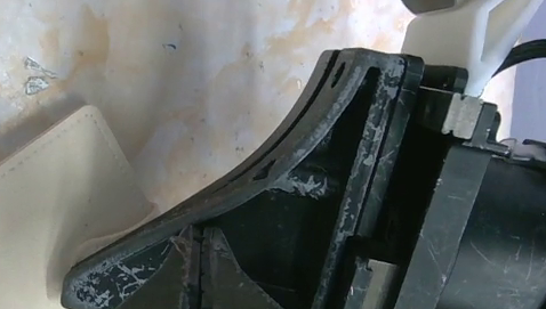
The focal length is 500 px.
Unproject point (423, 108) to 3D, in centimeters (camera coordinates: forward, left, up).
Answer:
(12.9, -3.6, 1.1)

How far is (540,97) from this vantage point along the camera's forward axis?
54.9cm

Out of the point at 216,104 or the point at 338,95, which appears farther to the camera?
the point at 216,104

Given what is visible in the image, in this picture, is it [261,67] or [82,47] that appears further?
[261,67]

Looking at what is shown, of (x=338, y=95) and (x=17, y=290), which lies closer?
(x=338, y=95)

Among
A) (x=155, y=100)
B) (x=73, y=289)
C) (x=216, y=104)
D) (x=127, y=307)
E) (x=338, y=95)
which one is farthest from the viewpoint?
(x=216, y=104)

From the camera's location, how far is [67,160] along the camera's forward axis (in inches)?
6.50

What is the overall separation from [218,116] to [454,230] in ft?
0.40

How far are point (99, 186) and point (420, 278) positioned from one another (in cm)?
11.3

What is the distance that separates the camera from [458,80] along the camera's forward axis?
0.433 feet

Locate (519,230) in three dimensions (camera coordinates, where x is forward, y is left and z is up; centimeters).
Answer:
(14.2, -6.5, -2.1)

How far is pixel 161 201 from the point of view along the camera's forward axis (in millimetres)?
205

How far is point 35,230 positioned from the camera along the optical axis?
0.519 ft

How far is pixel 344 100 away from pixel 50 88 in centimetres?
10.0

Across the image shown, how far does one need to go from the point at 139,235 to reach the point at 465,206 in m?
0.09

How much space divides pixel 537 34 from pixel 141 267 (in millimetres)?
506

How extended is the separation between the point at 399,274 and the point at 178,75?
0.391 ft

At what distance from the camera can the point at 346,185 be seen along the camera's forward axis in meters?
0.14

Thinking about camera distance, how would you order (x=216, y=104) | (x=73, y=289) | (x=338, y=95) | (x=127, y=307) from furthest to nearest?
1. (x=216, y=104)
2. (x=73, y=289)
3. (x=338, y=95)
4. (x=127, y=307)

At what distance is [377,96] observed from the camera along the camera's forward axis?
0.426 feet

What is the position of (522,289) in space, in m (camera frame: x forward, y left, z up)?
(0.141, -0.066, -0.036)

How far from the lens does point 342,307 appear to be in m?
0.13

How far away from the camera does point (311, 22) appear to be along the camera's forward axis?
0.858 ft
